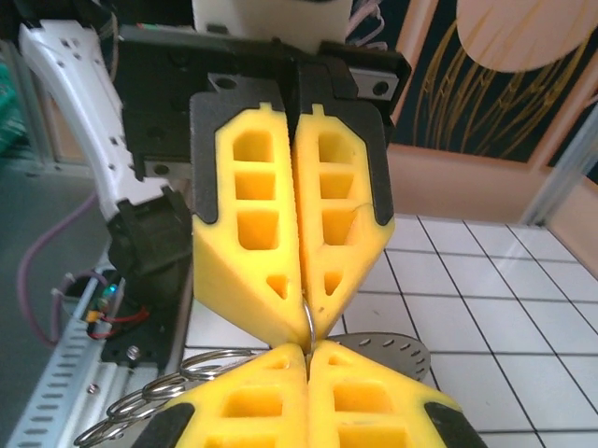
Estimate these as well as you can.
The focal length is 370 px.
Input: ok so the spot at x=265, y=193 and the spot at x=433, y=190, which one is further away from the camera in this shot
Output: the spot at x=433, y=190
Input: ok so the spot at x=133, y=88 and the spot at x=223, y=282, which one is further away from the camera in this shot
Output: the spot at x=133, y=88
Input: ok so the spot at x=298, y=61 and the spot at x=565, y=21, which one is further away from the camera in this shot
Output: the spot at x=565, y=21
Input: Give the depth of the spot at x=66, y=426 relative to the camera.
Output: 340mm
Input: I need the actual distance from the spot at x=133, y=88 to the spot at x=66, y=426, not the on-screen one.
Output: 361mm
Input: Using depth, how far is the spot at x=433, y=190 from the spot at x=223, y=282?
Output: 755mm
